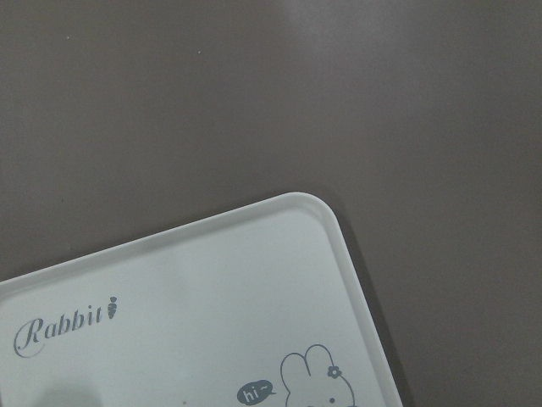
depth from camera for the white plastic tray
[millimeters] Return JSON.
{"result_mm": 319}
